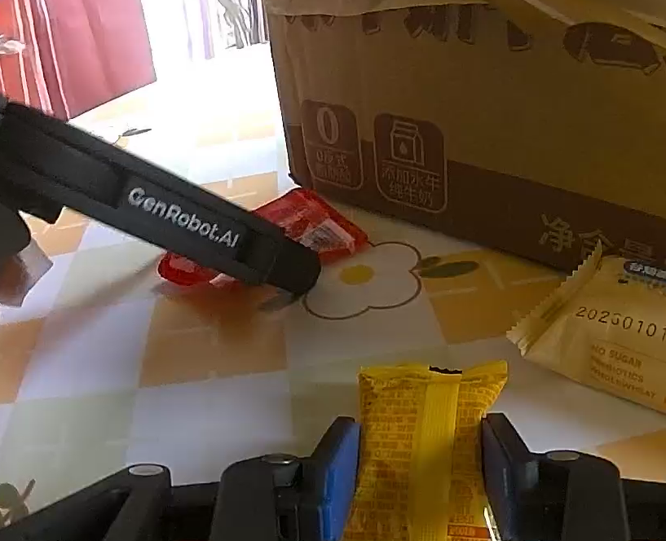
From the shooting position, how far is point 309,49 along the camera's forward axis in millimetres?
257

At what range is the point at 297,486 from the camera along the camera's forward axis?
0.315 feet

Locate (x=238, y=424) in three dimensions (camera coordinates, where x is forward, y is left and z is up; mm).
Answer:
(188, 31, -48)

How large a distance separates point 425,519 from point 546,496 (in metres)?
0.04

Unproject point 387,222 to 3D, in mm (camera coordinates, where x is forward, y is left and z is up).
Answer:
(278, -25, 22)

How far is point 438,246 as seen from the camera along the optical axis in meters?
0.26

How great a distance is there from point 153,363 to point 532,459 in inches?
6.24

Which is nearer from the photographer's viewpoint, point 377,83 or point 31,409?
point 31,409

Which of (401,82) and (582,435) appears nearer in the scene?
(582,435)

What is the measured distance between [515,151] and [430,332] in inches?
2.86

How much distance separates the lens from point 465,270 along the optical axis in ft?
0.79

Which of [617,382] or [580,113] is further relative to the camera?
[580,113]

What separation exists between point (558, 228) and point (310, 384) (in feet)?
0.35

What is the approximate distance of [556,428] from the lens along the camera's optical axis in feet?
0.55

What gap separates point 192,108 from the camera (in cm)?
46.7

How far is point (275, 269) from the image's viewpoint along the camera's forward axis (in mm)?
191

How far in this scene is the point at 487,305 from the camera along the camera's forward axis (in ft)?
0.72
